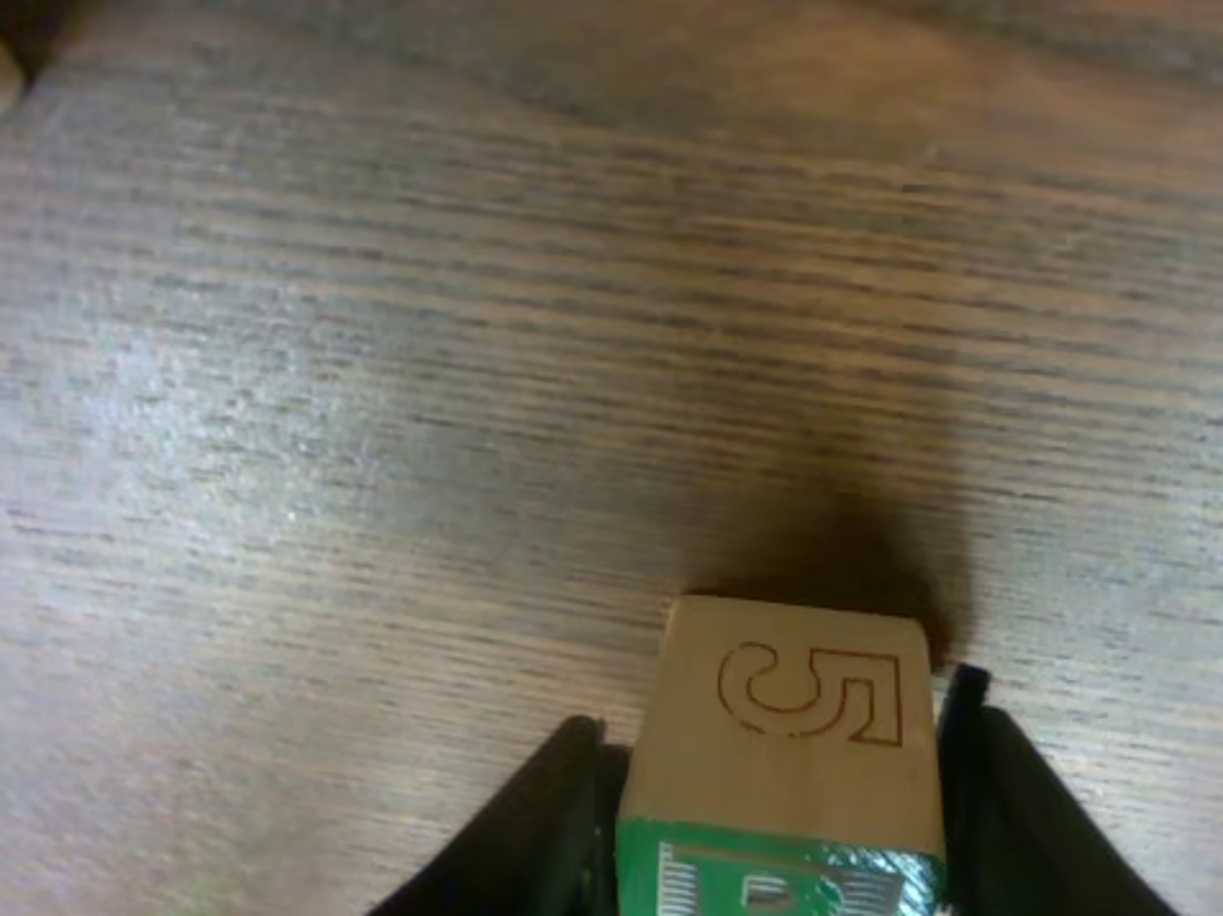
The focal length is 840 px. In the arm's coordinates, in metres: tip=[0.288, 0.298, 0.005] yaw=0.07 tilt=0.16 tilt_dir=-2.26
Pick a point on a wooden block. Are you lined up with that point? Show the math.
Wooden block: at (780, 817)
Spot straight below the gripper: (729, 765)
Error right in the picture ≈ 0.006 m
Error up in the picture ≈ 0.013 m, after correcting for the viewing angle (in raw pixels, the point is below the landing spot)
Picture right, in the arm's axes = (cos(yaw), sin(yaw)) = (cos(0.07), sin(0.07)) = (0.998, 0.070)
Picture up, in the arm's axes = (-sin(yaw), cos(yaw)) = (-0.070, 0.998)
Move = error right × picture right + error up × picture up = 0.006 × (0.998, 0.070) + 0.013 × (-0.070, 0.998) = (0.005, 0.013) m
Target = tip + move = (0.288, 0.298) + (0.005, 0.013) = (0.293, 0.311) m
Distance to move = √(0.005² + 0.013²) = 0.014 m
Lined up (within 0.02 m)? 0.014 < 0.02, so yes
